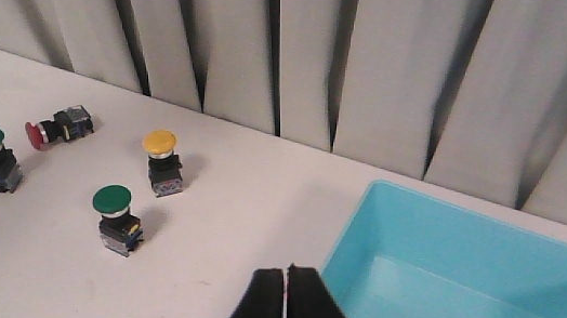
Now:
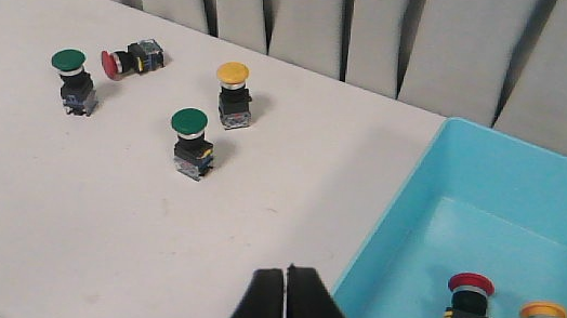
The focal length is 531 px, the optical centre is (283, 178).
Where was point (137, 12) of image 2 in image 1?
[67, 74]
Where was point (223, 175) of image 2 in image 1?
[154, 248]
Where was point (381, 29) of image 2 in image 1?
[307, 88]
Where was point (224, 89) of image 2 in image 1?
[152, 159]
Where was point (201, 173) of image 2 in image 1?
[130, 248]
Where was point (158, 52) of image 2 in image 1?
[86, 118]
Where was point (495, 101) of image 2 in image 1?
[423, 152]
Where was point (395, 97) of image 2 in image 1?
[329, 150]
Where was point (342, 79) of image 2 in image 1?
[277, 134]
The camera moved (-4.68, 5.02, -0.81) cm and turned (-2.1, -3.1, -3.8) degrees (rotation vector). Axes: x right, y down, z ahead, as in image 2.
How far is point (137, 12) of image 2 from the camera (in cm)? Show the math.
Same point in image 1: (67, 74)
Lens distortion: small
Corrected for the turn = (67, 74) rotated by (2.1, 3.1, 3.8) degrees = (106, 43)
Disparity in x = 106 - 137 = -31 px
Pixels from centre = 106 - 283 = -177 px
Depth = (focal length · move right - pixels from centre · move ahead) / disparity = (531 · (-4.68) - (-177) · (-0.81)) / (-31) = (-2485.08 - 143.37) / (-31) = -2628.45 / (-31) = 84.8 cm
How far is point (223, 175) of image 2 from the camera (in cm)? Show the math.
Same point in image 1: (154, 248)
Lens distortion: small
Corrected for the turn = (154, 248) rotated by (2.1, 3.1, 3.8) degrees = (181, 220)
Disparity in y = 220 - 175 = 45 px
Pixels from centre = 220 - 178 = 42 px
Depth = (focal length · move down - pixels from centre · move ahead) / disparity = (531 · 5.02 - 42 · (-0.81)) / 45 = (2665.62 - (-34.02)) / 45 = 2699.64 / 45 = 60.0 cm
